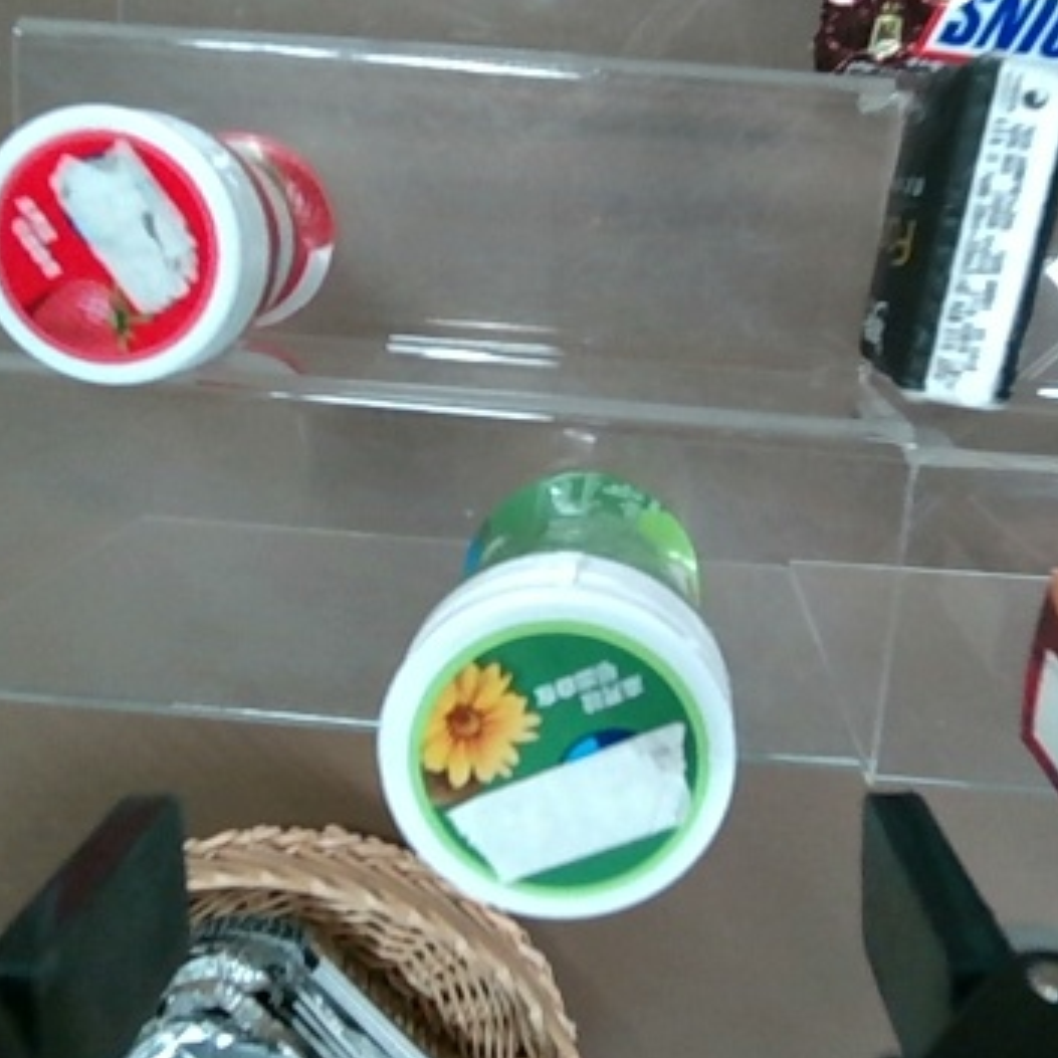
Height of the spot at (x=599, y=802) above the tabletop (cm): 23
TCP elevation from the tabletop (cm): 25
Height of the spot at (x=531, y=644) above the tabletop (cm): 23
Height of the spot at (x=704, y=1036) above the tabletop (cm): 0
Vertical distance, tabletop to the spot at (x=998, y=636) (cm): 14
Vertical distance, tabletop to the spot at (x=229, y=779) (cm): 0
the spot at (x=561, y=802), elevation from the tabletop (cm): 23
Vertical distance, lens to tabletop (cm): 40
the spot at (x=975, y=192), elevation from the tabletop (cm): 14
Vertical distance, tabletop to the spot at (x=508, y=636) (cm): 23
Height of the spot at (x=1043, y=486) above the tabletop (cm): 15
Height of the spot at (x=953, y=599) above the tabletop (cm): 14
